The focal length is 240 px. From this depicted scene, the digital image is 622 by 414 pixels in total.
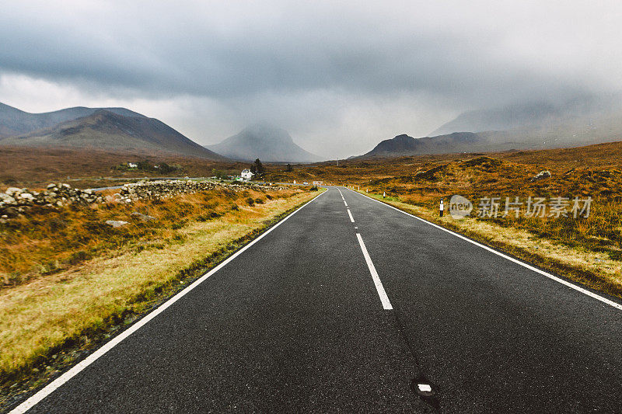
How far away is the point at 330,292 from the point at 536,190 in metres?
25.7

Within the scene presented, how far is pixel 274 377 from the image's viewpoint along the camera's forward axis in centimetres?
258

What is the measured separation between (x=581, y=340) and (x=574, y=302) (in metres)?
1.46

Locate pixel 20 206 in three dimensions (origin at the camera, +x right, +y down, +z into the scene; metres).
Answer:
(-10.06, -0.03, 8.45)

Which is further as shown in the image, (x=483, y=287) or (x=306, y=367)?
(x=483, y=287)

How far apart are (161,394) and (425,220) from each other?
13437 mm

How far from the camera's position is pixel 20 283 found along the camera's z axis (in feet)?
17.0

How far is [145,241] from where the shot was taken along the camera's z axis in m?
8.23

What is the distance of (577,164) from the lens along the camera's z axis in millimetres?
58969

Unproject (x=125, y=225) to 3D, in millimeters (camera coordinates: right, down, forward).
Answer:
(-7133, 718, 9383)

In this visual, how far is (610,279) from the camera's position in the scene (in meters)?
5.16

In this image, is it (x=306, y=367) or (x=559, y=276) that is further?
(x=559, y=276)

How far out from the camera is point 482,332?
335cm

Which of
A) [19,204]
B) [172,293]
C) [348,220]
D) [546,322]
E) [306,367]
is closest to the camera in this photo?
[306,367]

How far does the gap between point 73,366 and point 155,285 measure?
2169mm

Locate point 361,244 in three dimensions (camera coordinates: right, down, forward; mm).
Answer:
(1683, 1234, 8062)

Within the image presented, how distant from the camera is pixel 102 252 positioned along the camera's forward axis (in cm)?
707

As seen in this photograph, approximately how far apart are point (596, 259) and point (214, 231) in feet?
40.3

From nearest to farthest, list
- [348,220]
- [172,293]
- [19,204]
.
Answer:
[172,293] → [19,204] → [348,220]

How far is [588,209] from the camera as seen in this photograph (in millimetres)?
12445

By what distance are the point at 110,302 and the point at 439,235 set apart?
32.9ft

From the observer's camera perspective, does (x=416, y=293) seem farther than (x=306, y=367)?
Yes

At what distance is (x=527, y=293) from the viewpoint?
455cm
